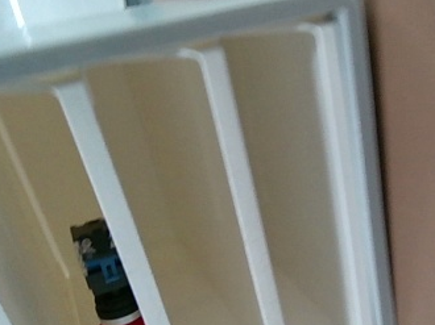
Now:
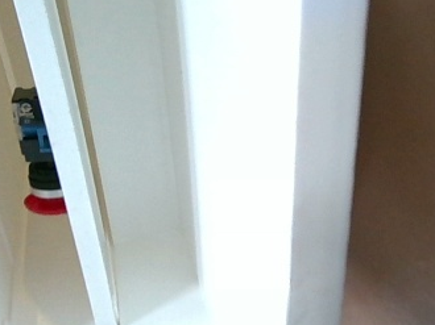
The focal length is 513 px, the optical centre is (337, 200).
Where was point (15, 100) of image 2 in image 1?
[76, 239]
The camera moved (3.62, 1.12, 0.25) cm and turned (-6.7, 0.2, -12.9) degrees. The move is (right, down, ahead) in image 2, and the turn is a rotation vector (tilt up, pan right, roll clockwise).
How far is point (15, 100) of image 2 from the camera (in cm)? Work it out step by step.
Match in image 1: (76, 239)
Lens distortion: too large to triangulate
Depth ≈ 29.9 cm
